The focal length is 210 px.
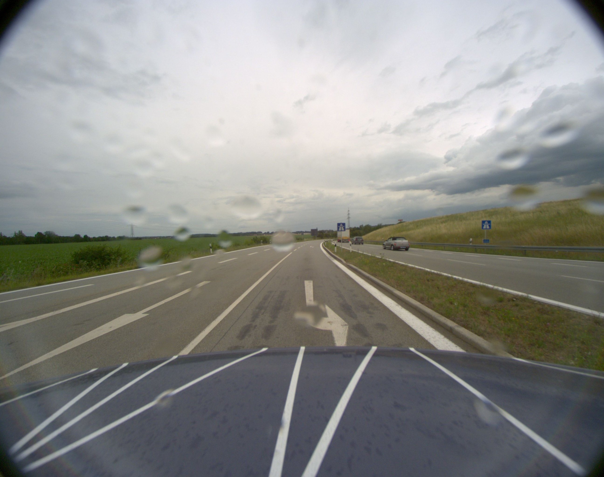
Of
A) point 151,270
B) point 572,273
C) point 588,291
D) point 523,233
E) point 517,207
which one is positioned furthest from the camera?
point 517,207

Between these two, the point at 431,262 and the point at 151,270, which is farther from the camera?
the point at 431,262

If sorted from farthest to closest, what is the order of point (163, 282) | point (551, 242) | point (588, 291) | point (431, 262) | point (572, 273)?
point (551, 242)
point (431, 262)
point (572, 273)
point (163, 282)
point (588, 291)

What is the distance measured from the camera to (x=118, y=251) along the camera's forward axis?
46.7 feet

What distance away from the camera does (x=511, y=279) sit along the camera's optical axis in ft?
24.7

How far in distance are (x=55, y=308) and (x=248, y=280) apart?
16.3 feet

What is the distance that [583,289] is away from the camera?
6.05m

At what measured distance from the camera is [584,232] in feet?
56.5

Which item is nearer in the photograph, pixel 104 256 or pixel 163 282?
pixel 163 282

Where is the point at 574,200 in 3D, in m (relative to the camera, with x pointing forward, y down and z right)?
(36.35, -6.92, 46.54)

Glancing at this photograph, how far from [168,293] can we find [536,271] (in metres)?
14.4

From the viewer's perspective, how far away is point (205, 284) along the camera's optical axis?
744 cm

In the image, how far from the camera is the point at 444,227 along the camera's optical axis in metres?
38.4

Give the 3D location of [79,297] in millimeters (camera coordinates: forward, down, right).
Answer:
(6266, 1672, -6603)

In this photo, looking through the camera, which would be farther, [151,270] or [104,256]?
[104,256]

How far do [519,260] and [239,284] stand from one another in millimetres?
17017

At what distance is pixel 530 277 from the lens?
26.0 feet

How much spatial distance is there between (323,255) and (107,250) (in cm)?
1545

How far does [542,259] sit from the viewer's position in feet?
45.0

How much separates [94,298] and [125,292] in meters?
0.70

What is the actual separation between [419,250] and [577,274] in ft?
51.9

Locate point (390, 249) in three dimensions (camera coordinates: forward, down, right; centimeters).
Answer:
(2555, 106, 1054)

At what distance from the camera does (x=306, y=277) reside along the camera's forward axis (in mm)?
8544
